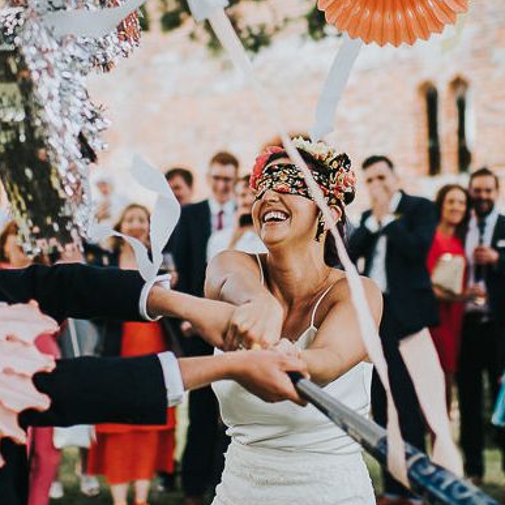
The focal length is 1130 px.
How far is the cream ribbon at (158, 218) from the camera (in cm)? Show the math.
Edges: (140, 154), (94, 236)
Actual size ≈ 19.2 cm
Size in pixels = √((140 − 94)² + (236 − 154)²) = 94 px
Distance = focal length × actual size / size in pixels = 1130 × 19.2 / 94 = 230.8 cm
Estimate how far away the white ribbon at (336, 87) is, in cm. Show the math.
Edges: (352, 39), (316, 139)
Actual size ≈ 24.8 cm
Size in pixels = √((352 − 316)² + (139 − 39)²) = 106 px
Distance = focal length × actual size / size in pixels = 1130 × 24.8 / 106 = 264.4 cm
